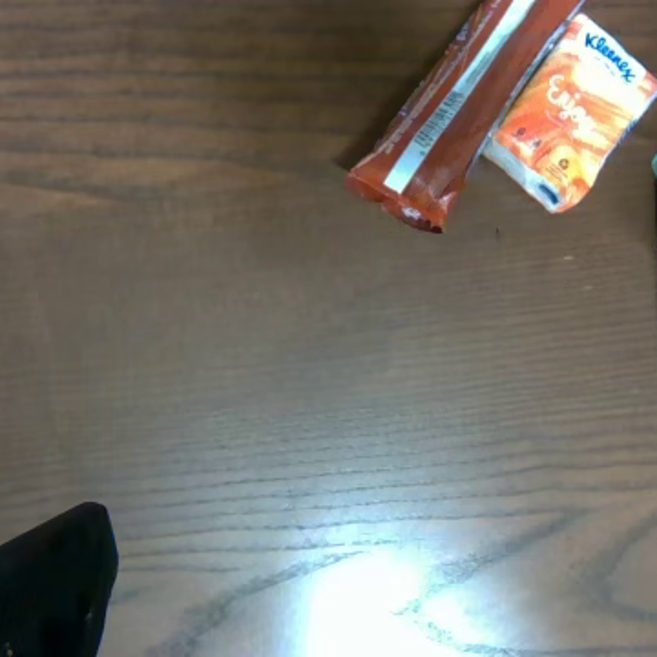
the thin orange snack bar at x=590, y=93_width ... 4.8 cm
